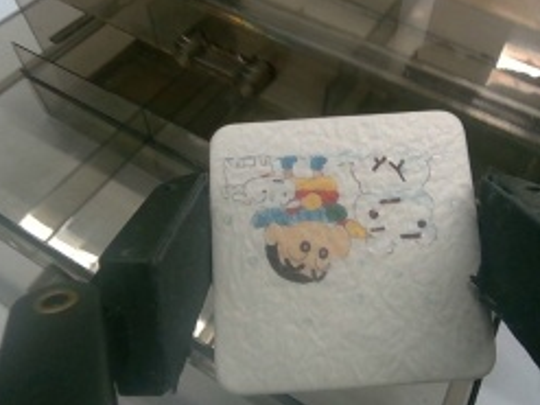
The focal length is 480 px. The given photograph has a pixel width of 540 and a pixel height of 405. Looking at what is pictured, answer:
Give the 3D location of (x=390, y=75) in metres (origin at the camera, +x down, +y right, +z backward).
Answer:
(-0.034, 0.033, -0.125)

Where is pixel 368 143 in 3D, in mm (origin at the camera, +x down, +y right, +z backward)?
(-11, 19, -90)

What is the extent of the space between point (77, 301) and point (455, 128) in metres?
0.072

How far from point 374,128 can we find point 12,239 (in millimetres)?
124

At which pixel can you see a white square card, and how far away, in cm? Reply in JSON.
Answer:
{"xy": [348, 248], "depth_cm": 8.7}

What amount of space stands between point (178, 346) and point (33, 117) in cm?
21.7

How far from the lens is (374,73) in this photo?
12.6cm

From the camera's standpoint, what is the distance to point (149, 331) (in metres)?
0.071

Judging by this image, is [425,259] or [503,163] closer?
[425,259]

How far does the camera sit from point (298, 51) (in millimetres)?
137

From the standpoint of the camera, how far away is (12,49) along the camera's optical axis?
206 mm

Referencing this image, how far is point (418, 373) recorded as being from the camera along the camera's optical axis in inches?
3.33

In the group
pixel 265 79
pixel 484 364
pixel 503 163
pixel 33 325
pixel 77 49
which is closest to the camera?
pixel 33 325

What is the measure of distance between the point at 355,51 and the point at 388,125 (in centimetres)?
4.9

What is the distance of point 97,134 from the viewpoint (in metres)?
0.232

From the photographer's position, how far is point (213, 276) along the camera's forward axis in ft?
0.300

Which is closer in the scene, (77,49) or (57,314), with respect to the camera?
(57,314)

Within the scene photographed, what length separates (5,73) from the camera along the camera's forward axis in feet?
0.686
